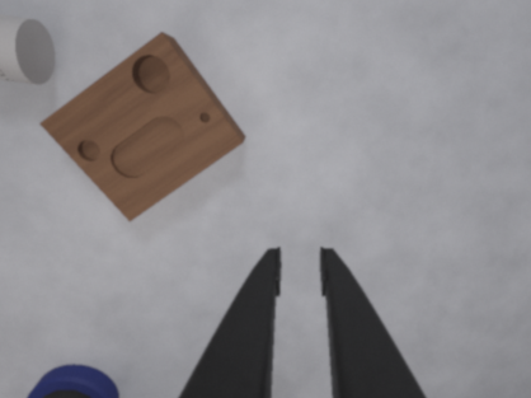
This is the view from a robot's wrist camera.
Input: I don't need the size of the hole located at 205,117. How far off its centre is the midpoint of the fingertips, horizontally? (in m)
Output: 0.083 m.
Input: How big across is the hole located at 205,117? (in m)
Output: 0.008 m.
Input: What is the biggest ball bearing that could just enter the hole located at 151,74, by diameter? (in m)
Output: 0.029 m.
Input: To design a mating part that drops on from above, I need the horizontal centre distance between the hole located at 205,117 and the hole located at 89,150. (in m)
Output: 0.098 m.
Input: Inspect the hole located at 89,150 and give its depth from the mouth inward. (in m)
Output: 0.007 m.
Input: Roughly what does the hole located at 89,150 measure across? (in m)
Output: 0.018 m.
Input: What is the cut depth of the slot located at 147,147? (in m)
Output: 0.006 m.
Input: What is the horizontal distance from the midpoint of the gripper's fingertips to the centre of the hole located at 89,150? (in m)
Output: 0.162 m.
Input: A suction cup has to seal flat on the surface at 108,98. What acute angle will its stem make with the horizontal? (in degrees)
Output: 90°.
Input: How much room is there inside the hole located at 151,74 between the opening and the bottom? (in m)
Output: 0.016 m.
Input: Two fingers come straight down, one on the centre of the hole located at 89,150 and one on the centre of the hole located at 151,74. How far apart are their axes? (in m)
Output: 0.082 m.
